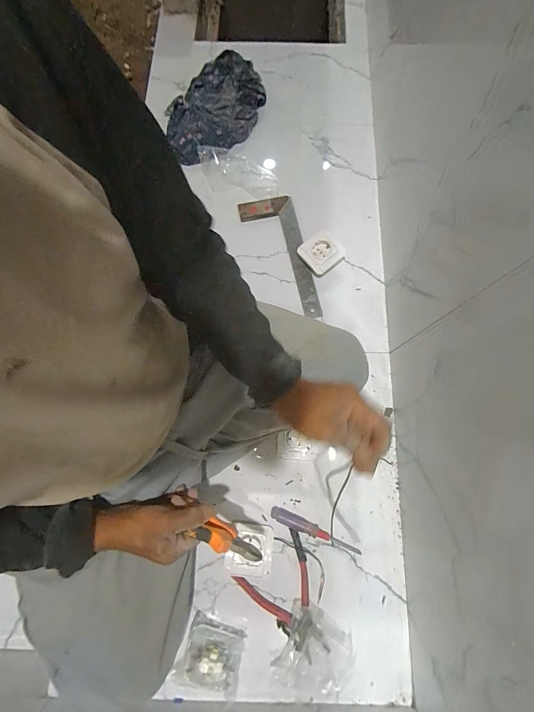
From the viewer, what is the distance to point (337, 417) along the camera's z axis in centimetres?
33.1

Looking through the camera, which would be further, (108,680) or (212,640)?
(212,640)

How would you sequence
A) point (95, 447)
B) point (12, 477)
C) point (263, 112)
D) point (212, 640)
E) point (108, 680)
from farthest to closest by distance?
point (263, 112) → point (212, 640) → point (108, 680) → point (95, 447) → point (12, 477)

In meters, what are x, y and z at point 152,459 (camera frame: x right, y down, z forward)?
(-0.156, 0.141, 0.420)

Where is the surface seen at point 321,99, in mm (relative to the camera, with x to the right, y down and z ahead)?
(149, -706, 842)

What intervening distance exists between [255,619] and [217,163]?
3.125 feet

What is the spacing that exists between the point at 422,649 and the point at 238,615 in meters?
0.296

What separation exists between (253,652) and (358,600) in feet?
0.633

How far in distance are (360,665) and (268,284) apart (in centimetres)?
70.7

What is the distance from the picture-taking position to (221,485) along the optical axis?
57.1cm

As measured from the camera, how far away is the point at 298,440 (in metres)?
0.574

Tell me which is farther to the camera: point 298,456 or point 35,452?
point 298,456

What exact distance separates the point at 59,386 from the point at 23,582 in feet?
1.124

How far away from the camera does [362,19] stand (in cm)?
92.2

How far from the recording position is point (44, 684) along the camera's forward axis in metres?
0.525

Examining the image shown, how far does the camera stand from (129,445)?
13.80 inches

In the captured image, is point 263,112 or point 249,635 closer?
point 249,635

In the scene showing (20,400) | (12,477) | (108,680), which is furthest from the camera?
(108,680)

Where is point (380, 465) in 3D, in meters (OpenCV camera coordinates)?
(0.216, 0.208, 0.583)

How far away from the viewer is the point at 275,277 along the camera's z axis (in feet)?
2.240

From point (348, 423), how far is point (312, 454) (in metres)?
0.276

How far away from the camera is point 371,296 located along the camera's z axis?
0.669 meters

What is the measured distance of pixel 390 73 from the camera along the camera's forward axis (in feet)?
2.856
